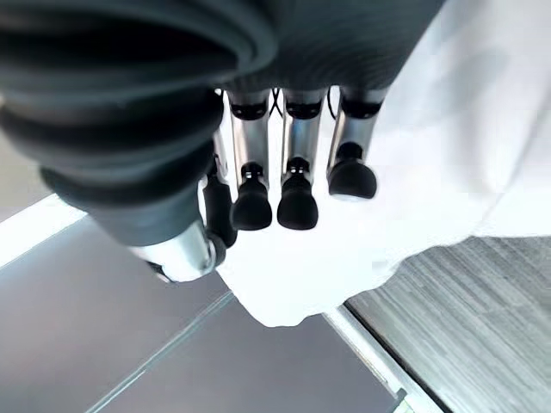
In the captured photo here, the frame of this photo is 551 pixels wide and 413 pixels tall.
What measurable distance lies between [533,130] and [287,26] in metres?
0.233

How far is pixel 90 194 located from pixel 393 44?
8.6 centimetres

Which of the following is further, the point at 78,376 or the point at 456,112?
the point at 78,376

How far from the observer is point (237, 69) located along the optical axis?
60 mm

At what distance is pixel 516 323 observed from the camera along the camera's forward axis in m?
0.880

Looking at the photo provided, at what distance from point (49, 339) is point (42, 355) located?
0.056 metres

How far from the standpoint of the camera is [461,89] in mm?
209

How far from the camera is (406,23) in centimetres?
6.7

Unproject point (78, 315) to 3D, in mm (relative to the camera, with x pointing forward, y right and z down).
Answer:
(1046, -704, 367)

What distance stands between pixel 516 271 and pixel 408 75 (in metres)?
0.905

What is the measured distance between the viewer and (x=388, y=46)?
71 mm

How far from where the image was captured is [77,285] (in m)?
1.085

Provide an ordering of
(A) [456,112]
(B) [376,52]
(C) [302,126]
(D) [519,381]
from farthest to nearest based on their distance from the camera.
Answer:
1. (D) [519,381]
2. (A) [456,112]
3. (C) [302,126]
4. (B) [376,52]

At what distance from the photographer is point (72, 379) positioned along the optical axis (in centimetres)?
96.8

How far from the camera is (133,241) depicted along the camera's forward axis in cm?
8.6

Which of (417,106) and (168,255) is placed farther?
(417,106)

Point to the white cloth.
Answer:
[431, 156]

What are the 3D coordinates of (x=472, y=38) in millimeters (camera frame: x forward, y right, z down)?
(194, 151, -131)
